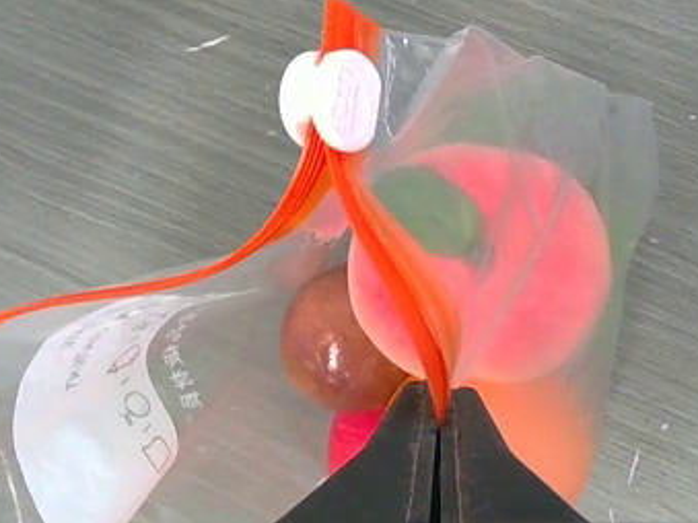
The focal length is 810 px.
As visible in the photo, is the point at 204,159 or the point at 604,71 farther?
the point at 204,159

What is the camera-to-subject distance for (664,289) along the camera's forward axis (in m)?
0.381

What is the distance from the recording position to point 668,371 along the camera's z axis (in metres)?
0.376

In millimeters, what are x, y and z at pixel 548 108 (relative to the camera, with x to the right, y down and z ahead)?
(100, -76, 398)

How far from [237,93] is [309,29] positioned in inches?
2.00

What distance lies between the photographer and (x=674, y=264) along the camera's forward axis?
14.98 inches

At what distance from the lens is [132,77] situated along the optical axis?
1.511ft

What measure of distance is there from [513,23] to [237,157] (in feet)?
0.523

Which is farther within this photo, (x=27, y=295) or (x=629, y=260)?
(x=27, y=295)

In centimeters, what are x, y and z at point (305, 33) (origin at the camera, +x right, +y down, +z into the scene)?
(-2.1, -11.9, 43.8)

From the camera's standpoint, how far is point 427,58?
0.413m

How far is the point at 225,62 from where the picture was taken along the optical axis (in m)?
0.448

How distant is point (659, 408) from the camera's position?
37.6 cm

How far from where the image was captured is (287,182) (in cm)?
43.3

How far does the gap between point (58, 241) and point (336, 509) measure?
1.337ft

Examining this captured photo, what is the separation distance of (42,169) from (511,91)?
0.850 feet

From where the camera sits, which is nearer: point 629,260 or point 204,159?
point 629,260

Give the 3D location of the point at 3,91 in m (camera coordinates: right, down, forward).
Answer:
(-0.190, -0.094, 0.479)

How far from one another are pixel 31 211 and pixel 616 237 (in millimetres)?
315

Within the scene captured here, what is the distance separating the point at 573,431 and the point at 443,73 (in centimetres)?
19.0

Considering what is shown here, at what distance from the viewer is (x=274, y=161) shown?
436 millimetres
